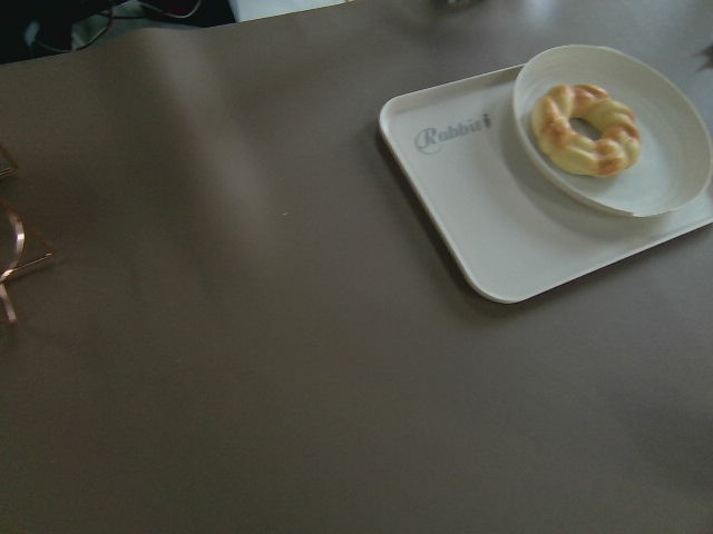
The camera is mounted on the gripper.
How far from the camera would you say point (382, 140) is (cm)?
51.1 centimeters
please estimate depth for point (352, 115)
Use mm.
520 millimeters
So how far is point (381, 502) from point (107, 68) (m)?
0.476 meters
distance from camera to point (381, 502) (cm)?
35.6 centimeters
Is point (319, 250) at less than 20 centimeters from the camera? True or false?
False
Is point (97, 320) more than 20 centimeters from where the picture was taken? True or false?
True
